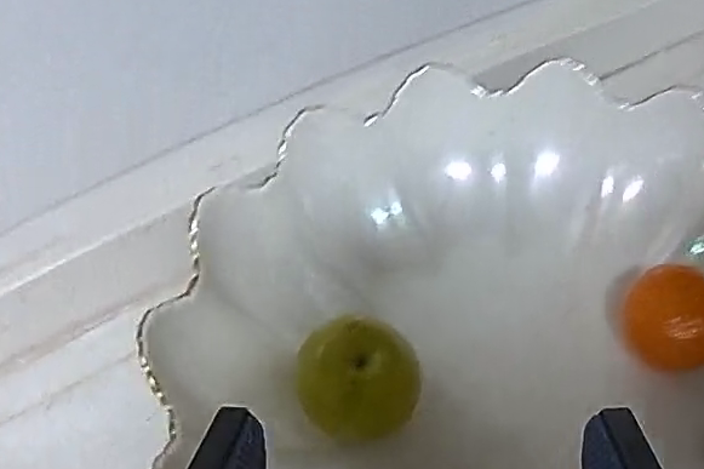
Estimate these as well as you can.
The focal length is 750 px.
**Question:** To centre the orange at (670, 316) in a zoomed-in view, which direction should the view window pan, right or left?
**Answer:** right

**Question:** When the orange at (670, 316) is dragged toward the photo's centre, which side of it leads, left or right?
**Answer:** left

**Question:** To blur out the part of the scalloped white bowl at (481, 223) for privacy, which half of the image can stay sharp, right or left?
**Answer:** left

